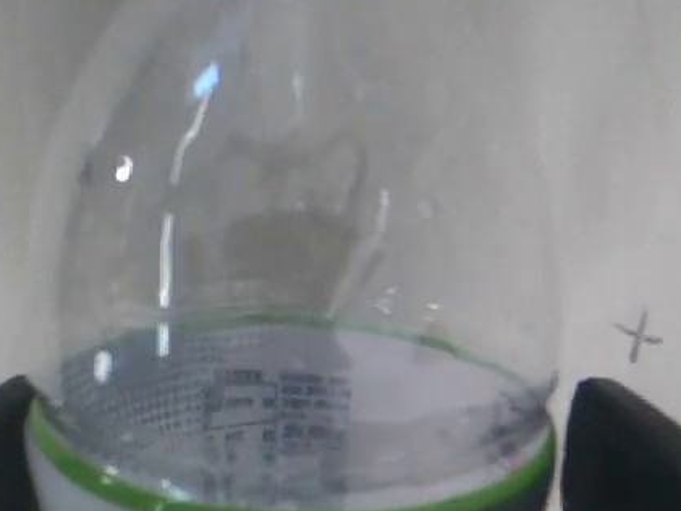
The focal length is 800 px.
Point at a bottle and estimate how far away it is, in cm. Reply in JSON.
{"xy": [340, 164], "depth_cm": 15.0}
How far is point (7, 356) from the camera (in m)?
0.150
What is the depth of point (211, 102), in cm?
14.8
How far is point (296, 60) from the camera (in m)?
0.147
